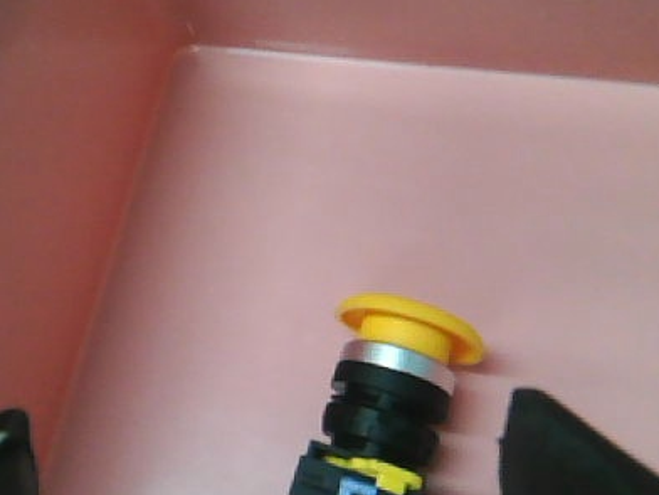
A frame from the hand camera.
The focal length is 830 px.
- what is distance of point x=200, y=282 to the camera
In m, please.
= 0.244
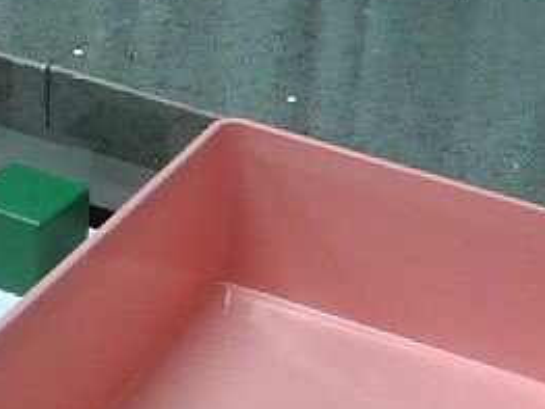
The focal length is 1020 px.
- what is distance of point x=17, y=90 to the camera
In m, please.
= 0.589
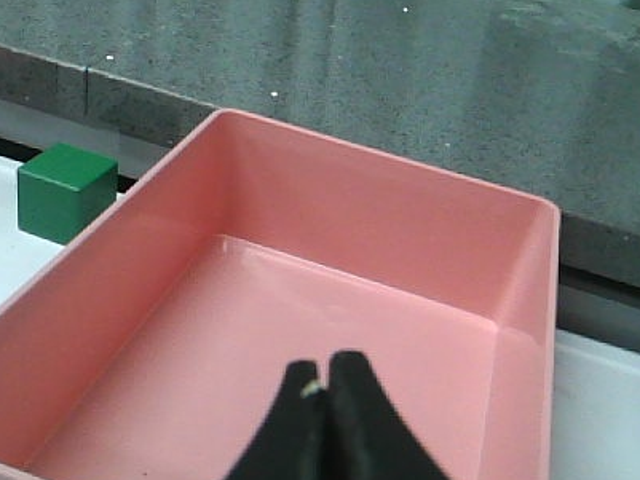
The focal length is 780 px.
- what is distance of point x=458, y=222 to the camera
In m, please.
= 0.520
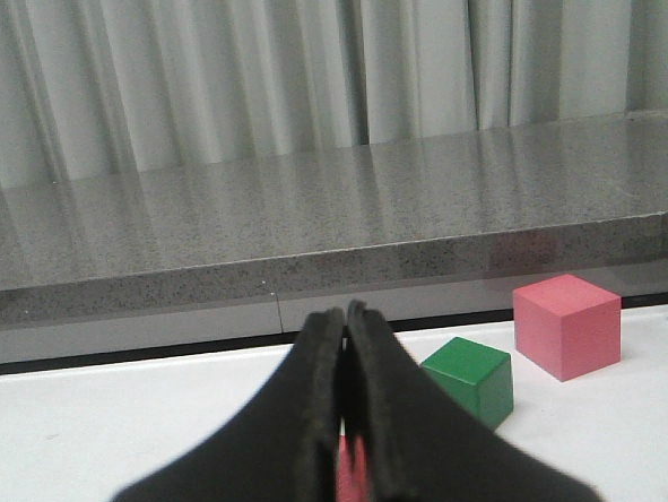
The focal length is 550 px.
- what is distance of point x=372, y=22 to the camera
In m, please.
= 1.038
